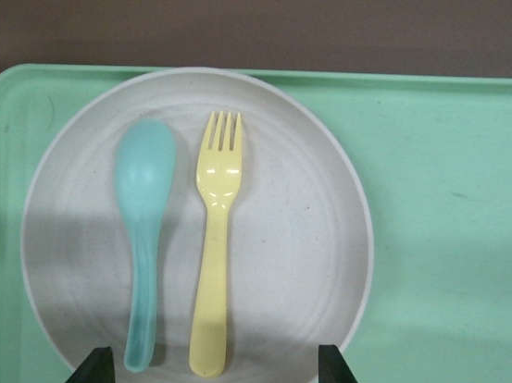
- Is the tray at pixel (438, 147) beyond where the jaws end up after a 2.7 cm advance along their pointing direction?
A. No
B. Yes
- B
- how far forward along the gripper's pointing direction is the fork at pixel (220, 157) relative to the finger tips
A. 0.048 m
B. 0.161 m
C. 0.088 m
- A
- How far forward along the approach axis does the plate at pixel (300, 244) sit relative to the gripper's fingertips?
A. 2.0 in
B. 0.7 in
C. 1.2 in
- A
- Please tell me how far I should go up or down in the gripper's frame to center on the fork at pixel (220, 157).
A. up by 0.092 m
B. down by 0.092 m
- A
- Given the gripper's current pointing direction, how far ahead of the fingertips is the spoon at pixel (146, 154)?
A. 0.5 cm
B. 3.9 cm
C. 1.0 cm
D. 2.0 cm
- B
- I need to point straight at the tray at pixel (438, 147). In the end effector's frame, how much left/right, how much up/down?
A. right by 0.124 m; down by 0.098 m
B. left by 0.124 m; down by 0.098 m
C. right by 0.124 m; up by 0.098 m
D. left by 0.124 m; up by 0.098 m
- C
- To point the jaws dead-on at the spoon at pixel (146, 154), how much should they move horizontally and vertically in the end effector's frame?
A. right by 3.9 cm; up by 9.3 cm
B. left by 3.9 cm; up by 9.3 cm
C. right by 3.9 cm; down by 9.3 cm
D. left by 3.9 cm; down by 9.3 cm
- B
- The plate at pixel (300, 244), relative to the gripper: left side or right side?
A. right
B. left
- A
